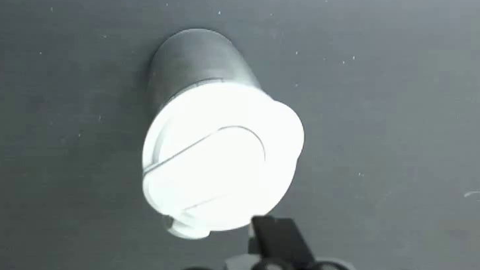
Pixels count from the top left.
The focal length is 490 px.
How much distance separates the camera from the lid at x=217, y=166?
266 mm.
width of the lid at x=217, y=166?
86 mm.
